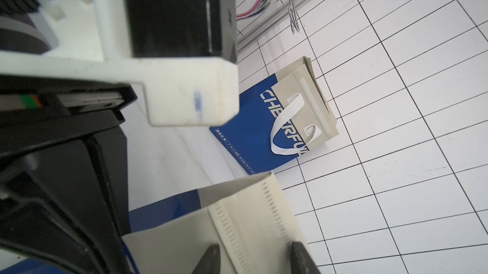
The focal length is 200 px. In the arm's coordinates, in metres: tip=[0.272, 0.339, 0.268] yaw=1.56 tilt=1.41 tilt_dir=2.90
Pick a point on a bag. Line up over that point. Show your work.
Bag: at (175, 250)
Spot straight below the gripper: (255, 253)
Error right in the picture ≈ -0.022 m
Error up in the picture ≈ 0.002 m
Picture right, in the arm's axes = (cos(yaw), sin(yaw)) = (cos(1.56), sin(1.56)) = (0.011, 1.000)
Picture up, in the arm's axes = (-sin(yaw), cos(yaw)) = (-1.000, 0.011)
Move = error right × picture right + error up × picture up = -0.022 × (0.011, 1.000) + 0.002 × (-1.000, 0.011) = (-0.002, -0.022) m
Target = tip + move = (0.272, 0.339) + (-0.002, -0.022) = (0.270, 0.317) m
Length of the move = √((-0.002)² + (-0.022)²) = 0.022 m
Lined up before the move (within 0.02 m)? 0.022 ≥ 0.02, so no
